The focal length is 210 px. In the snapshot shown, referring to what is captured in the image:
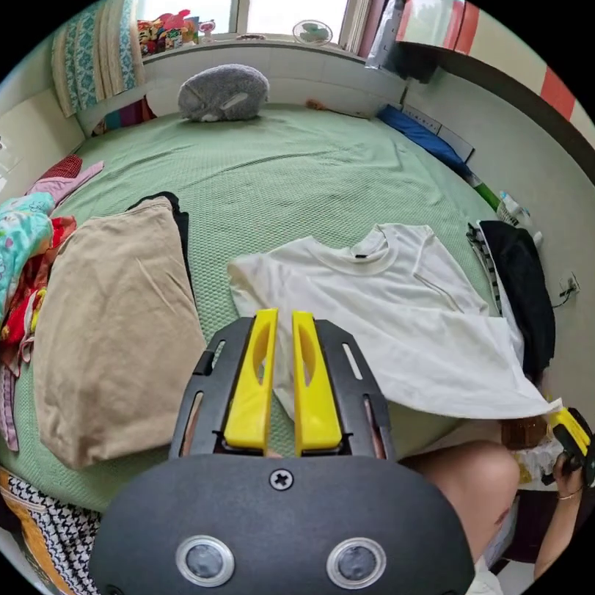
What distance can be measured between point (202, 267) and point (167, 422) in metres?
0.24

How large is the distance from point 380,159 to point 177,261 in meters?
0.82

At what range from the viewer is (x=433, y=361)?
0.30m

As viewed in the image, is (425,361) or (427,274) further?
(427,274)

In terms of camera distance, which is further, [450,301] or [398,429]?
[450,301]

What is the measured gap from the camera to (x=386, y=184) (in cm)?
56.2

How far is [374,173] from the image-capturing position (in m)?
0.58

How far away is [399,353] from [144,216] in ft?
1.56

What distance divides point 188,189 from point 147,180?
19.6 centimetres

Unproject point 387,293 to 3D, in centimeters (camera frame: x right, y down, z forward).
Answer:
(16.4, -1.1, 36.1)

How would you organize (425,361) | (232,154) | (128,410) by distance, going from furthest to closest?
1. (232,154)
2. (425,361)
3. (128,410)

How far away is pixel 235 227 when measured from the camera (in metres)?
0.38

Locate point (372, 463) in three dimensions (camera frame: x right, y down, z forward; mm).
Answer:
(23, 47, 46)

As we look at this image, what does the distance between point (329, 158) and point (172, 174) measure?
1.600 feet

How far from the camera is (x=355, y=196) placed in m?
0.49

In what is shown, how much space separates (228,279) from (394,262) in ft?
1.05

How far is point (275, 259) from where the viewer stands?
35.7cm

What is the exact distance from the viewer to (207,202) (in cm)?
40.9

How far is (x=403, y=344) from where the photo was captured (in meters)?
0.32

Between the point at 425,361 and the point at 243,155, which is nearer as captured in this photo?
the point at 425,361

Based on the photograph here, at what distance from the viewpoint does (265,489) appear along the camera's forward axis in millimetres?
38

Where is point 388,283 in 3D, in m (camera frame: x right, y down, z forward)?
(0.171, -0.029, 0.370)

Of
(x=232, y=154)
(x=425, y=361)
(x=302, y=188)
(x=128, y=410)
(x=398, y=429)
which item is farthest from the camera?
(x=232, y=154)
